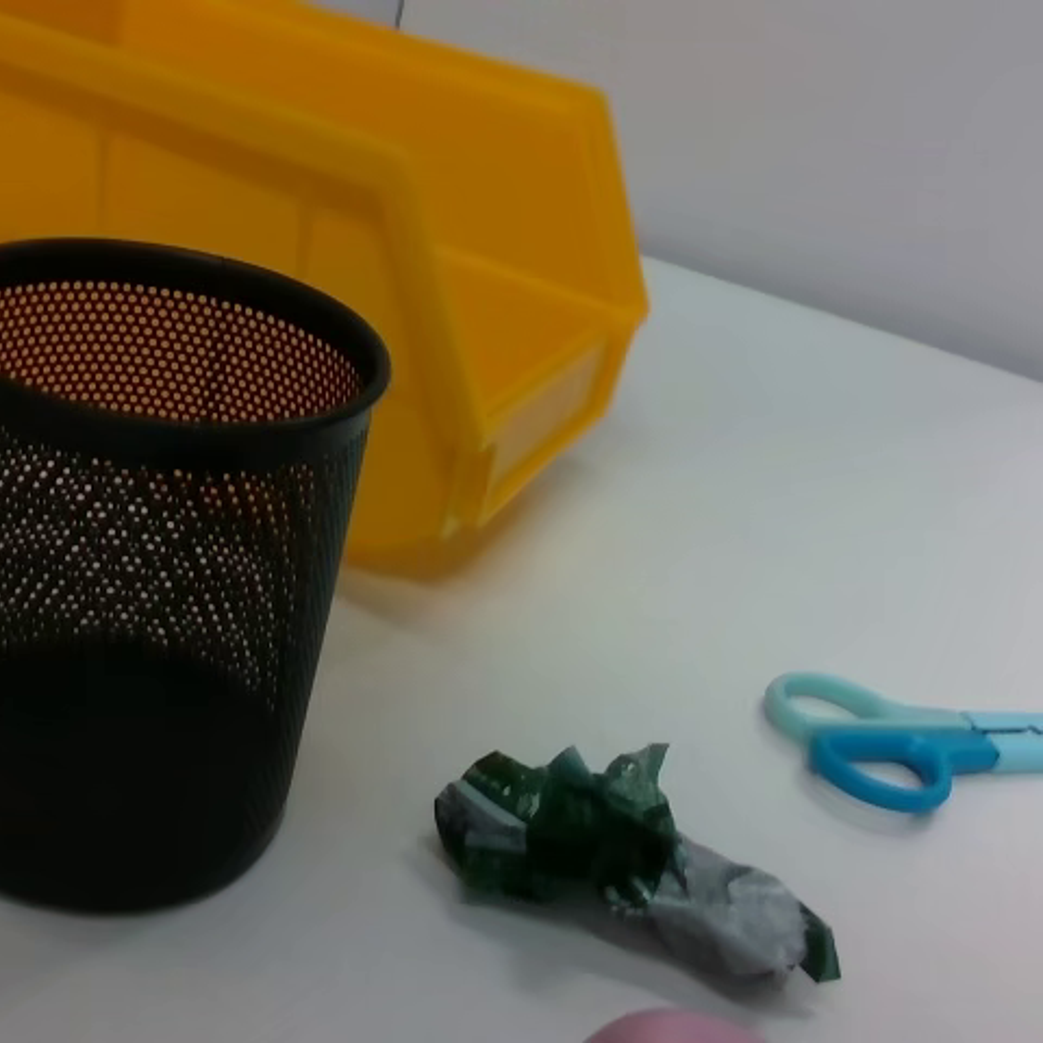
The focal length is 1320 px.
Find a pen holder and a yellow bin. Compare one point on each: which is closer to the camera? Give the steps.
Pen holder: pixel (129, 566), depth ≈ 21.6 cm
Yellow bin: pixel (305, 218), depth ≈ 32.4 cm
Compare the depths: 21.6 < 32.4
Closer to the camera: pen holder
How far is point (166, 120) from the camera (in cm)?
33.2
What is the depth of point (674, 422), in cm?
51.4
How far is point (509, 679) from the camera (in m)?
0.344
